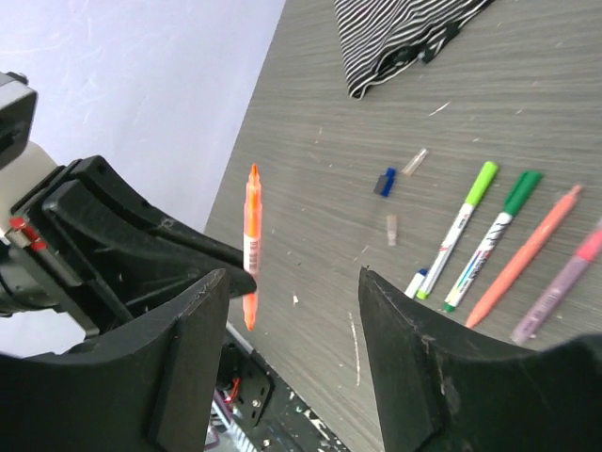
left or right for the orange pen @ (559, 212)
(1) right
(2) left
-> 1
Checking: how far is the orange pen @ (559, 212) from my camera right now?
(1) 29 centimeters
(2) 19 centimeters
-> 1
